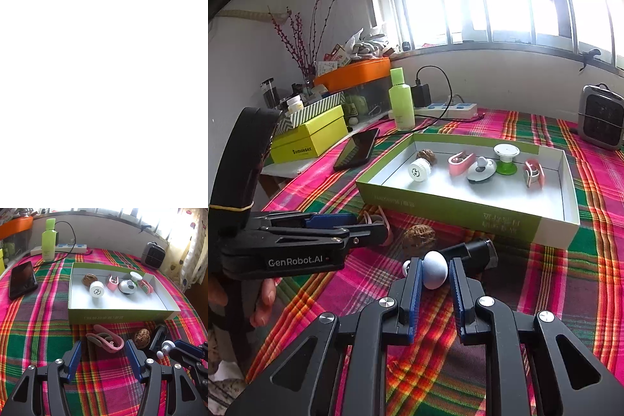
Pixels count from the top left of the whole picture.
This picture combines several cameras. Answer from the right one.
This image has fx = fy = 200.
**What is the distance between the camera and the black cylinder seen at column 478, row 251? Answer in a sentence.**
Measured from the camera, the black cylinder seen at column 478, row 251 is 14.3 centimetres away.

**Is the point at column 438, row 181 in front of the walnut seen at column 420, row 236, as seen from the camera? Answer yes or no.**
No.

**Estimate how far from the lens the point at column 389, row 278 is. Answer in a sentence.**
The point at column 389, row 278 is at a depth of 16.6 centimetres.

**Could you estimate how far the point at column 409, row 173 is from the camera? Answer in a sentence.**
Relative to the camera, the point at column 409, row 173 sits at a depth of 26.4 centimetres.

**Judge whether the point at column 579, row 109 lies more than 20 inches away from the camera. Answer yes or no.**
No.

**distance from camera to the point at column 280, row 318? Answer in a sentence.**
Seen from the camera, the point at column 280, row 318 lies at a depth of 14.5 centimetres.

